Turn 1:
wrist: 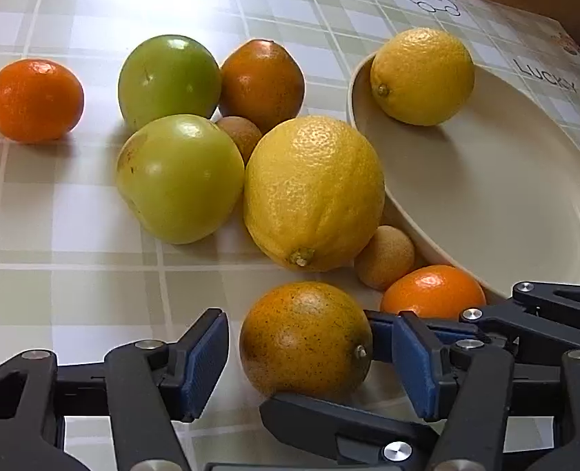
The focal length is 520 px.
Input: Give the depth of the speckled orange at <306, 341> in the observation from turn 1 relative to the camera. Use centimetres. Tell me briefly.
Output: The camera is 14.3 cm from the speckled orange at <306, 341> in the observation from turn 1.
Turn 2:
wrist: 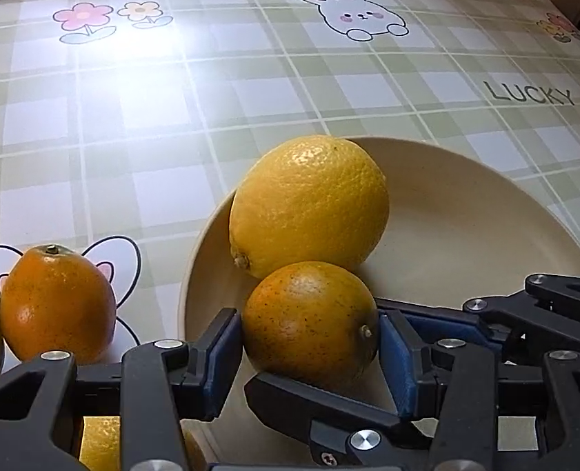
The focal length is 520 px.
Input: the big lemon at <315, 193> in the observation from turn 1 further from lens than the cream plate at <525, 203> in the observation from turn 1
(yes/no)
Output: No
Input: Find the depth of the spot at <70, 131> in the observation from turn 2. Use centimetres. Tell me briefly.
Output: 24.2 cm.
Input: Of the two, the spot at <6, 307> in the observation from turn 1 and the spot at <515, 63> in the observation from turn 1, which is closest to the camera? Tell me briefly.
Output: The spot at <6, 307> in the observation from turn 1 is in front.
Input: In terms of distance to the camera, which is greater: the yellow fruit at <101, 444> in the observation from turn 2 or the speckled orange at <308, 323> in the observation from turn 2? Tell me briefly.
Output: The speckled orange is the more distant one.
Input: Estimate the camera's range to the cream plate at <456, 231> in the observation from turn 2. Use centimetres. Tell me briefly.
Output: 24.4 cm or so.
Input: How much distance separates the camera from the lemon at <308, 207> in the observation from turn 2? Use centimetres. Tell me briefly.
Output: Roughly 17.8 cm.
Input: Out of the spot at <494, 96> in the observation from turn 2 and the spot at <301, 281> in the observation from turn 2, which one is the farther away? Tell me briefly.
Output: The spot at <494, 96> in the observation from turn 2, I'd say.
